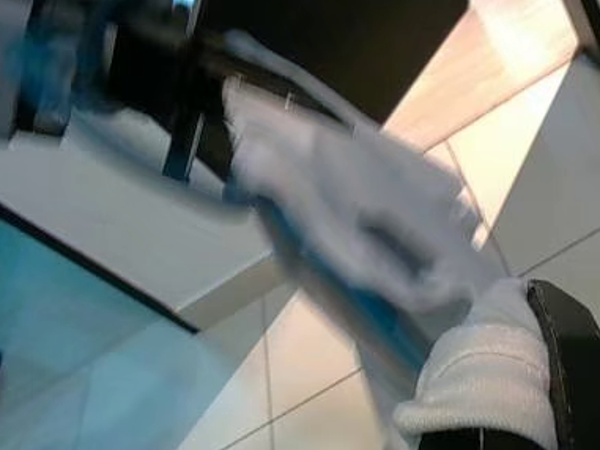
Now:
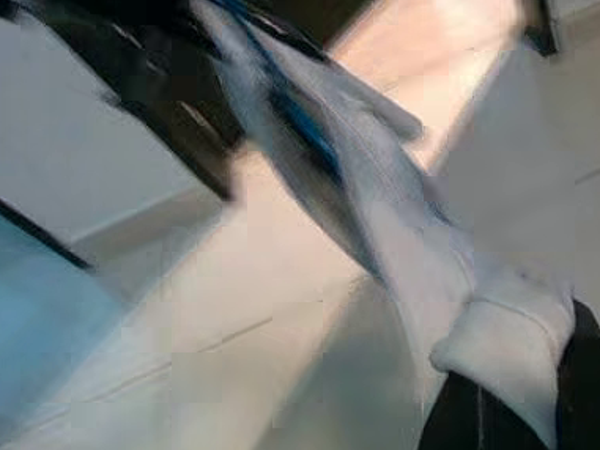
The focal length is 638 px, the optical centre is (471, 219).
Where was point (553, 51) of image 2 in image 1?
out of view
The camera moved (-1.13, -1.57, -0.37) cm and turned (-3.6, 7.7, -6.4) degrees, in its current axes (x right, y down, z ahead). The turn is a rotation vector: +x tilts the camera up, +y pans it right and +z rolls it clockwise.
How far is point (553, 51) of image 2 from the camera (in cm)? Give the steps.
Match in image 1: out of view, so can't triangulate
Depth ≈ 127.0 cm
